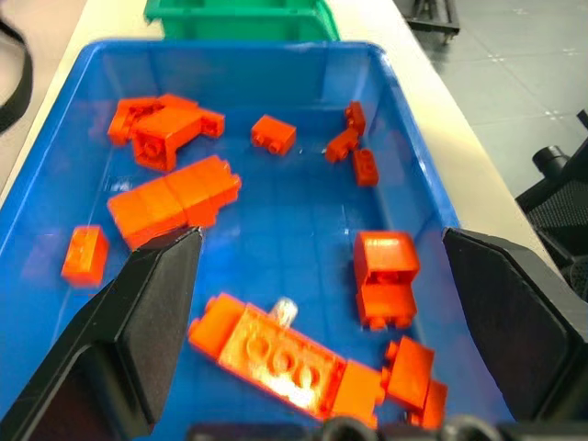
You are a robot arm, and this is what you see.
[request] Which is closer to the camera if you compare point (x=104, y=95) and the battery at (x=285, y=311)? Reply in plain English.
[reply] That's the battery at (x=285, y=311).
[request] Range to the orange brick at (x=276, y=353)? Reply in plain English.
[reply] It's roughly 6.6 in from the lens.
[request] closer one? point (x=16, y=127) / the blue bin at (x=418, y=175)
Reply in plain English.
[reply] The blue bin at (x=418, y=175) is closer to the camera.
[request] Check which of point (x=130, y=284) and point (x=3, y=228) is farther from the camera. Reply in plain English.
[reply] Point (x=3, y=228) is deeper.
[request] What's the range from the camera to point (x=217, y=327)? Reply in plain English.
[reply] 7.2 in or so.
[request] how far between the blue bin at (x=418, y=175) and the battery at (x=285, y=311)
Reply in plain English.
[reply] Roughly 4.2 in in a straight line.
